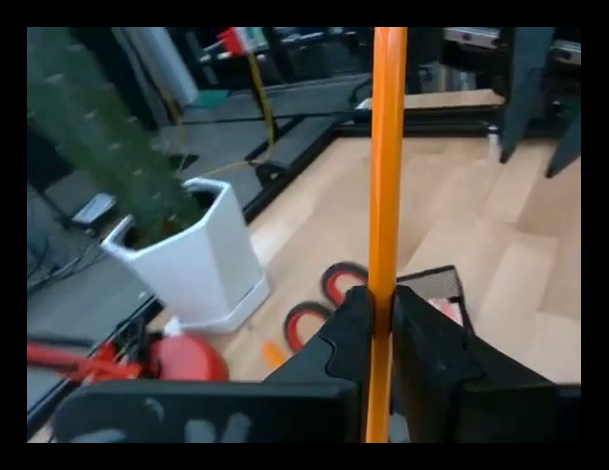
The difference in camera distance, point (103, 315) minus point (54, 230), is -1.18 m.
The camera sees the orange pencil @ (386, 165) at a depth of 0.09 m.
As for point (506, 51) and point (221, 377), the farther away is point (221, 377).
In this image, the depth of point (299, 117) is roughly 3.34 m.
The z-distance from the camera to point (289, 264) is 0.50 m.
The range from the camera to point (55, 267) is 2.84 m.
